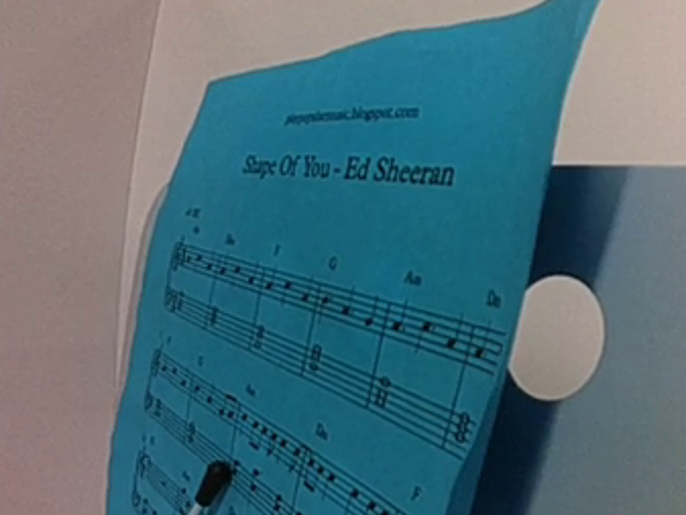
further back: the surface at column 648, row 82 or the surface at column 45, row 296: The surface at column 45, row 296
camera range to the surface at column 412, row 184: 13.7 centimeters
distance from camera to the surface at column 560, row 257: 10.6 centimeters
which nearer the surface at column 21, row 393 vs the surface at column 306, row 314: The surface at column 306, row 314
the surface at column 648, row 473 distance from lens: 8.7 centimeters
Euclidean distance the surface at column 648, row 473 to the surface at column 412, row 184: 7.3 centimeters
